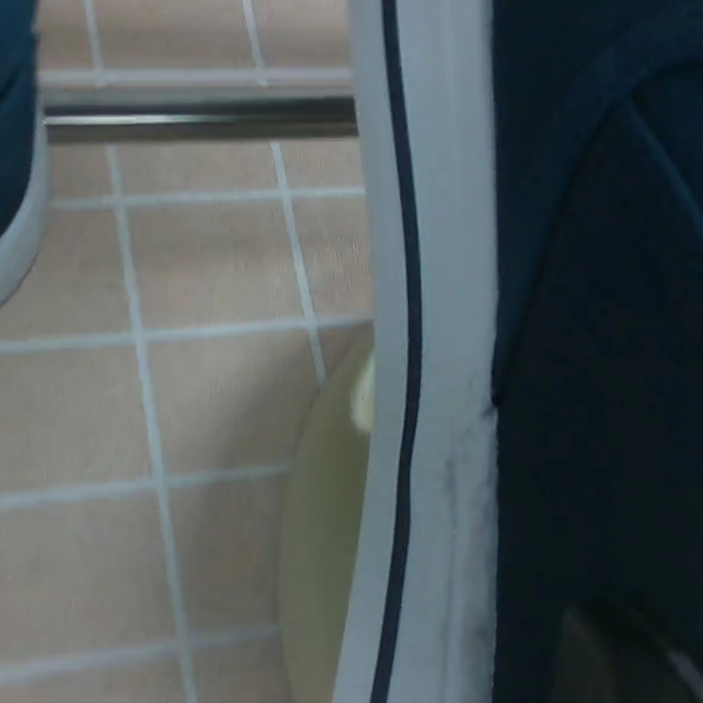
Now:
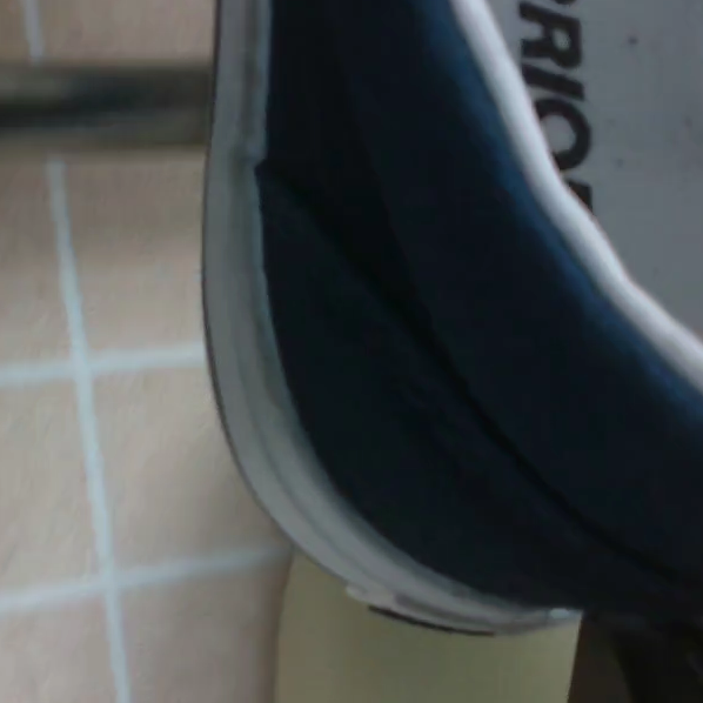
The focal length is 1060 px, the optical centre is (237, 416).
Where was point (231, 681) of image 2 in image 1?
[251, 556]
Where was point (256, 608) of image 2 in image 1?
[270, 505]
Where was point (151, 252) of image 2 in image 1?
[188, 260]
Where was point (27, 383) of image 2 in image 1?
[101, 345]
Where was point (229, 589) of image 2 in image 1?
[249, 491]
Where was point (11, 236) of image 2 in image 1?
[91, 250]
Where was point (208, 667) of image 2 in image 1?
[234, 545]
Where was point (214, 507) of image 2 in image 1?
[237, 433]
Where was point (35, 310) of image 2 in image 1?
[107, 297]
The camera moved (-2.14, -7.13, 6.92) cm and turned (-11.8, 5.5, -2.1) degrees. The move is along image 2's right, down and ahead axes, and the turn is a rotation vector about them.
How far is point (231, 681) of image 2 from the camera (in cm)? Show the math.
Same point in image 1: (251, 556)
Lens distortion: small
Without the rotation = (251, 556) rotated by (11.8, -5.5, 2.1) degrees = (148, 335)
Disparity in y = 335 - 681 = -346 px
Pixels from centre = 335 - 416 = -81 px
Depth = (focal length * move down - pixels from centre * move ahead) / disparity = (1060 * (-7.13) - (-81) * 6.92) / (-346) = (-7557.8 - (-560.52)) / (-346) = -6997.28 / (-346) = 20.2 cm
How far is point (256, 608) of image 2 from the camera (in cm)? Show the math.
Same point in image 1: (270, 505)
Lens distortion: small
Without the rotation = (270, 505) rotated by (11.8, -5.5, 2.1) degrees = (168, 285)
Disparity in y = 285 - 608 = -323 px
Pixels from centre = 285 - 416 = -131 px
Depth = (focal length * move down - pixels from centre * move ahead) / disparity = (1060 * (-7.13) - (-131) * 6.92) / (-323) = (-7557.8 - (-906.52)) / (-323) = -6651.28 / (-323) = 20.6 cm
